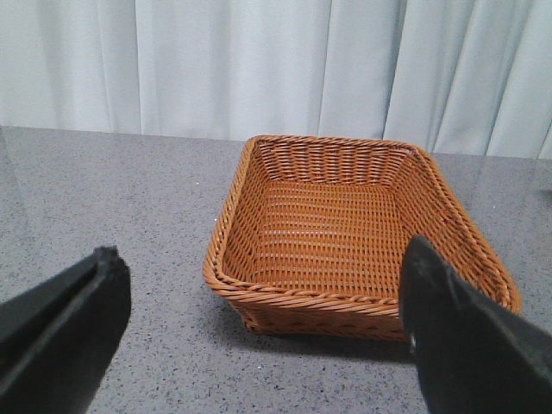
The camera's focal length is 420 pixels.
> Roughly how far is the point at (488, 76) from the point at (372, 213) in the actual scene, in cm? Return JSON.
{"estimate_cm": 36.1}
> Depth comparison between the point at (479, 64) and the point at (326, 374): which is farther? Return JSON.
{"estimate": "point at (479, 64)"}
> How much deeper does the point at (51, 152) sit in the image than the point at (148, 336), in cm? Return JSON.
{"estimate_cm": 32.8}
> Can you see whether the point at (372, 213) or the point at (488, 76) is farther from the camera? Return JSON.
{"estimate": "point at (488, 76)"}
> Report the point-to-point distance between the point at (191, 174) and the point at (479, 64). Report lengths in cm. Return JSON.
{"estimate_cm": 49.2}
